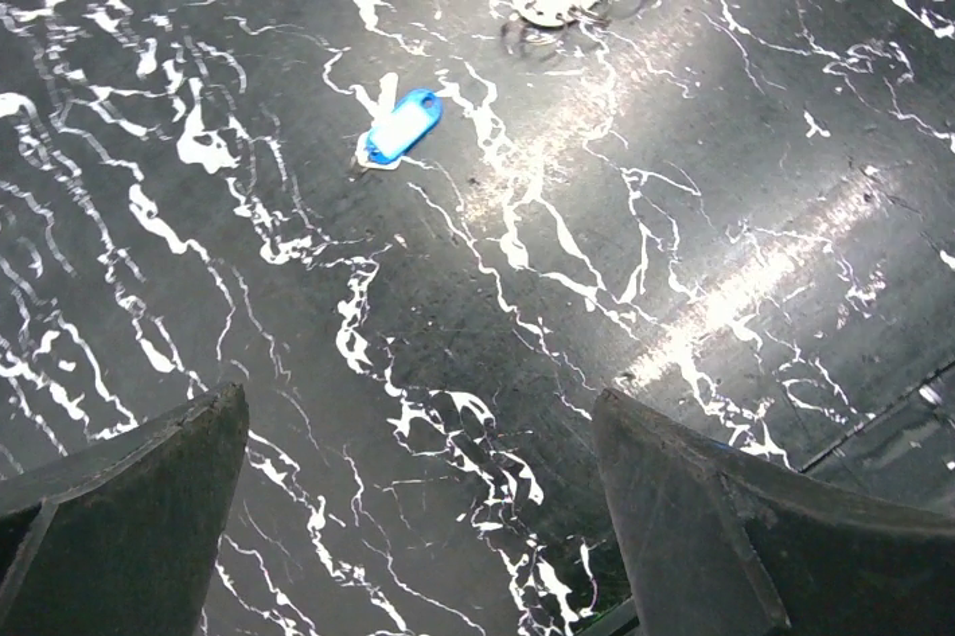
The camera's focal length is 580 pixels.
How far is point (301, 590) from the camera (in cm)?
35.1
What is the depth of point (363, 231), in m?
0.330
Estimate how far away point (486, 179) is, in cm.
31.7
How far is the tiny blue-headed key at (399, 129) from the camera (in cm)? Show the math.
True size ~ 5.0 cm
Endpoints: (370, 159), (435, 94)
Size in pixels = sqrt((435 - 370)**2 + (159 - 94)**2) = 92 px
Depth = focal length * true size / size in pixels = 580 * 5.0 / 92 = 31.5 cm
